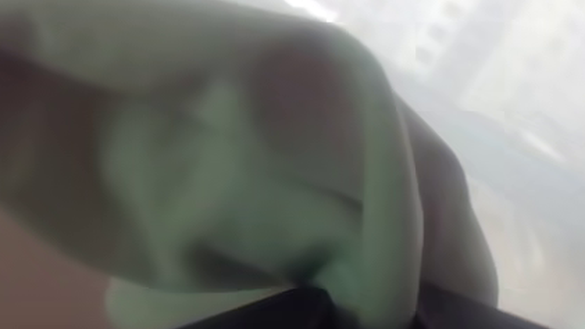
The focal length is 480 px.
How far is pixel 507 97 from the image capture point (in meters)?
0.485

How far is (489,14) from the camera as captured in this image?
44.5cm

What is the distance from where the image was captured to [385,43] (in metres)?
0.498

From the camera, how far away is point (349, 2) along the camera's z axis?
19.10 inches

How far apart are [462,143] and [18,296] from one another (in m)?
0.502

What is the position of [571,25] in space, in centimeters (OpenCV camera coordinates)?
(28.5, -14.7, 42.0)

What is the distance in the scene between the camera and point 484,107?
0.498m

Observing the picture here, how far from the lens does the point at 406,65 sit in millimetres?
502

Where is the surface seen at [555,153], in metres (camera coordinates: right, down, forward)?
(0.304, -0.013, 0.498)

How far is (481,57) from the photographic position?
1.546ft

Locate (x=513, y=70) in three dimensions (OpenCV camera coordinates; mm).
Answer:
(234, -103, 467)

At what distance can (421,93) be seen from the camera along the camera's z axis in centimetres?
51.3

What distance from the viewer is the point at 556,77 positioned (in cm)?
45.4
